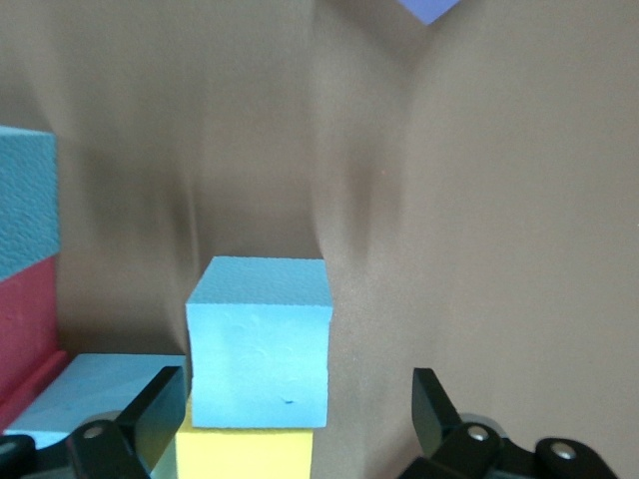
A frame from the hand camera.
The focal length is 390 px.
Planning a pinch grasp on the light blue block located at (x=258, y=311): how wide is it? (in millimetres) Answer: 53 mm.
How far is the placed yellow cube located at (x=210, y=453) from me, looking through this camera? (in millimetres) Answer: 158 mm.
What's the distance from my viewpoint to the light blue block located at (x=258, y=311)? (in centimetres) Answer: 15.0 cm.
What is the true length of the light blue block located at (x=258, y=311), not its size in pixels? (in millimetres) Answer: 79 mm.
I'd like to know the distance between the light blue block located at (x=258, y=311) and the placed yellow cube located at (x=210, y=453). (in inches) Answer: 2.5 in.
